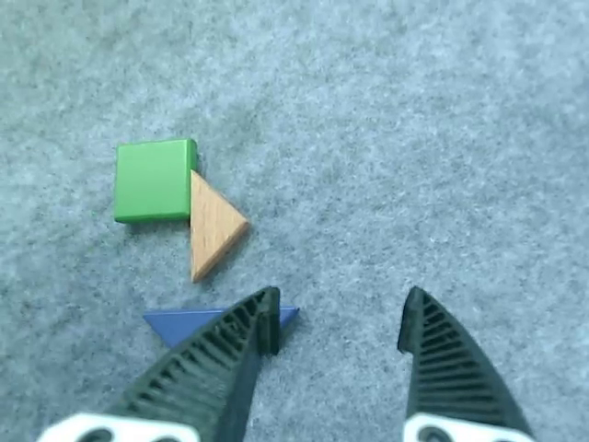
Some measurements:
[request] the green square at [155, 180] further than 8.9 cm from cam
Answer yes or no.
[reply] yes
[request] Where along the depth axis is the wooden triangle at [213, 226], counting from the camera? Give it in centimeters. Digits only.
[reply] 17.4
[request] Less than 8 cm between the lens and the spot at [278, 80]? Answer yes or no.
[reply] no
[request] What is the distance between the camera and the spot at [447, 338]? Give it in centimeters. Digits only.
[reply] 10.1
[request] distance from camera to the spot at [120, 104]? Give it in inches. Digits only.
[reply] 8.0
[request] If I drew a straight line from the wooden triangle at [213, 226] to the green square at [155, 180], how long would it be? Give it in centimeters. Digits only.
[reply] 3.5
